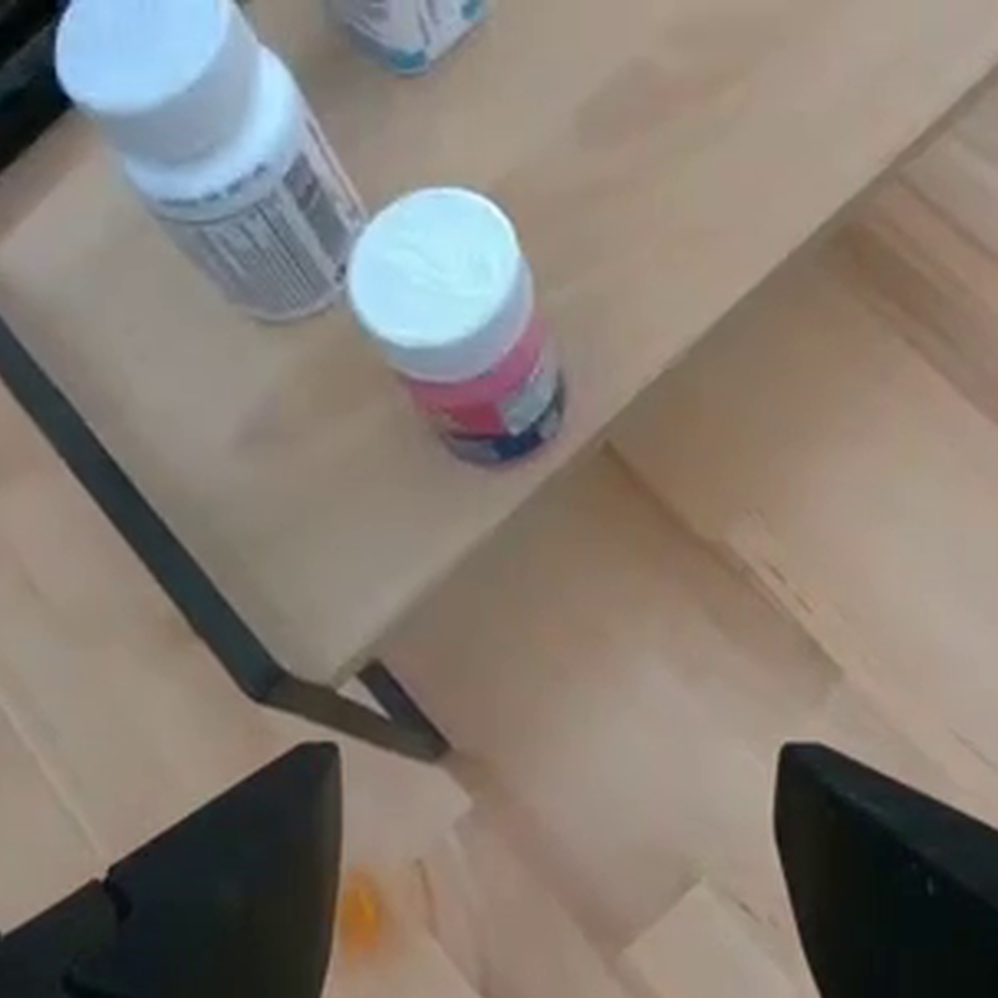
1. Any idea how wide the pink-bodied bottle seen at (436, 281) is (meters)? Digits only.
0.034
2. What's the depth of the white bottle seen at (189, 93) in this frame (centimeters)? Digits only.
23.8
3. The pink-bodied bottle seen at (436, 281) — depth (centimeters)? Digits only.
22.9
